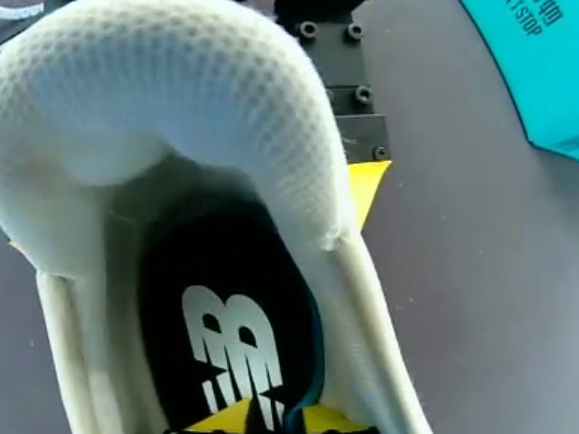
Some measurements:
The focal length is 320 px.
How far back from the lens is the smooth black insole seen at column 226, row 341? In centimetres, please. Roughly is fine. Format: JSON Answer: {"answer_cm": 10}
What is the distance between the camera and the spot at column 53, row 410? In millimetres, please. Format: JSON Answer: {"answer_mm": 99}
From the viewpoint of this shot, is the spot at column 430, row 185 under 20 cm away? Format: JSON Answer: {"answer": true}
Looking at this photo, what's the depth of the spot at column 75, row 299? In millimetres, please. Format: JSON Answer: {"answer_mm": 68}
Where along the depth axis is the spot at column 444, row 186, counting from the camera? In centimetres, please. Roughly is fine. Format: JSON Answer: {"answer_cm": 17}
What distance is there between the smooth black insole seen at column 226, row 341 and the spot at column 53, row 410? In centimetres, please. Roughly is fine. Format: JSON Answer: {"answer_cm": 11}
